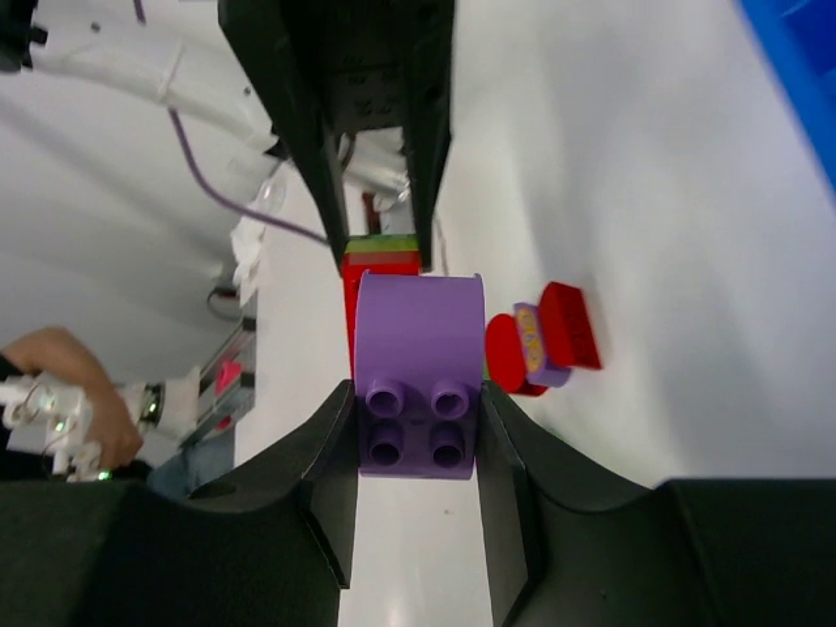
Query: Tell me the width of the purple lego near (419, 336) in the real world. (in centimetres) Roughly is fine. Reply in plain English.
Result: The purple lego near (419, 336) is approximately 3 centimeters in width.
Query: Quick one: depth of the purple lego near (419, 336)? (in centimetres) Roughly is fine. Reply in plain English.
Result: In camera coordinates, the purple lego near (419, 336) has a depth of 12 centimeters.
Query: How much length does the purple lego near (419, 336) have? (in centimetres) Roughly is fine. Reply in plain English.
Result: The estimated length of the purple lego near (419, 336) is 5 centimeters.
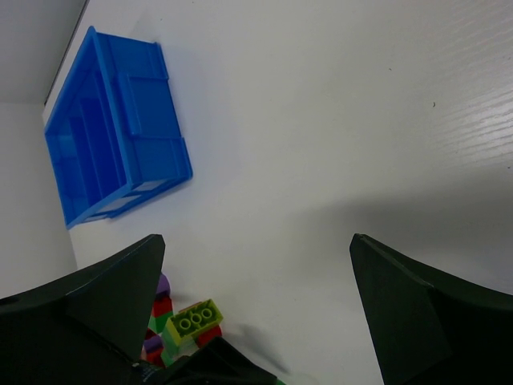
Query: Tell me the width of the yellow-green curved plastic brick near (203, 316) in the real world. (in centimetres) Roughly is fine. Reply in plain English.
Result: The yellow-green curved plastic brick near (203, 316) is approximately 4 centimeters in width.
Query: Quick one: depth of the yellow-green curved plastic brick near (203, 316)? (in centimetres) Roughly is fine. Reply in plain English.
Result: In camera coordinates, the yellow-green curved plastic brick near (203, 316) has a depth of 40 centimeters.
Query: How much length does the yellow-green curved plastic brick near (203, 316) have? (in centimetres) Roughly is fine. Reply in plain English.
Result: The estimated length of the yellow-green curved plastic brick near (203, 316) is 7 centimeters.
